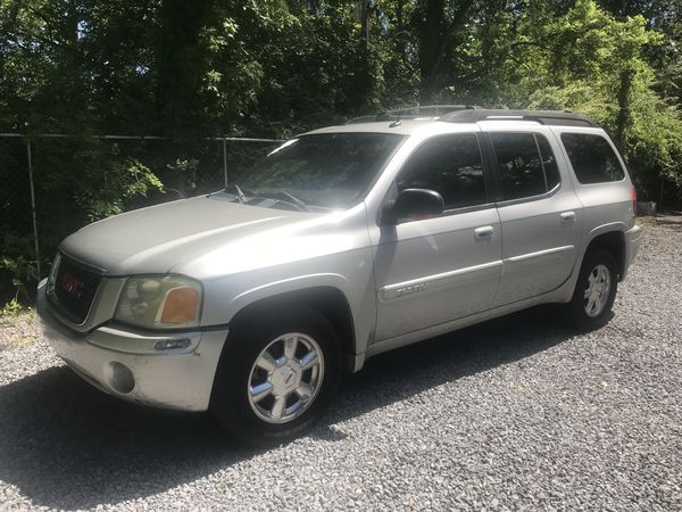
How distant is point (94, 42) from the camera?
7.61 meters

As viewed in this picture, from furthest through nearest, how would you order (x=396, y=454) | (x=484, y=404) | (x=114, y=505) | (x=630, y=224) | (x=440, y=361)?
(x=630, y=224) → (x=440, y=361) → (x=484, y=404) → (x=396, y=454) → (x=114, y=505)

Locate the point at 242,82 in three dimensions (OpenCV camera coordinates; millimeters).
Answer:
(-1296, -2285, 7934)

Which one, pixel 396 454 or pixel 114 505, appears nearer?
pixel 114 505

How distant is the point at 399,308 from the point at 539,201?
1.72 meters

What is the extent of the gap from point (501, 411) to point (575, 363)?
1.23 meters

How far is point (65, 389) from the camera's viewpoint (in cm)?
416

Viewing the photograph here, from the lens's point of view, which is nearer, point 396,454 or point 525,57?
point 396,454

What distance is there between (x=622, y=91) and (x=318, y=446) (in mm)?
13483

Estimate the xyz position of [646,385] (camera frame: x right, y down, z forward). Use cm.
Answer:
(226, 96, 446)

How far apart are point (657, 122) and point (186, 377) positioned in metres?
15.1

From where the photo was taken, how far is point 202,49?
23.4 feet

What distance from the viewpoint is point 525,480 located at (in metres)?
3.15

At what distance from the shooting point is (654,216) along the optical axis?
1544 cm

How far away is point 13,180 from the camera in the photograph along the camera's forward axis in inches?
247

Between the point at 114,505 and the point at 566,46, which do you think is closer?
the point at 114,505

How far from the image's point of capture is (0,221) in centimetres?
630

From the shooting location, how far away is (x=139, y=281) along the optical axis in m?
3.09

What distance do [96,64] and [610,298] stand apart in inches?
258

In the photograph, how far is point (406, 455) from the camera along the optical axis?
3.37 m

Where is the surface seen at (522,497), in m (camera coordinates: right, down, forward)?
(0.91, 1.21, 3.01)

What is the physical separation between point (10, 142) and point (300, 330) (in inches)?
176

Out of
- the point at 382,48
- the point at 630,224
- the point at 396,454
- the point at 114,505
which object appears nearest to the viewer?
the point at 114,505
